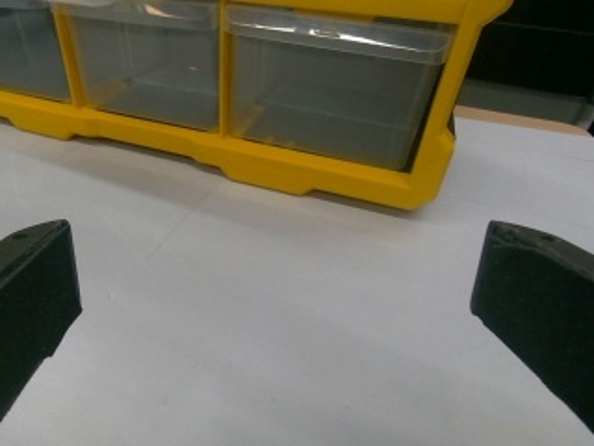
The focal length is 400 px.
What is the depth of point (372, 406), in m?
0.153
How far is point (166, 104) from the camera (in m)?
0.273
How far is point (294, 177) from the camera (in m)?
0.252
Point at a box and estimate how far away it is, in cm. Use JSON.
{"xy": [335, 77], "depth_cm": 22.1}
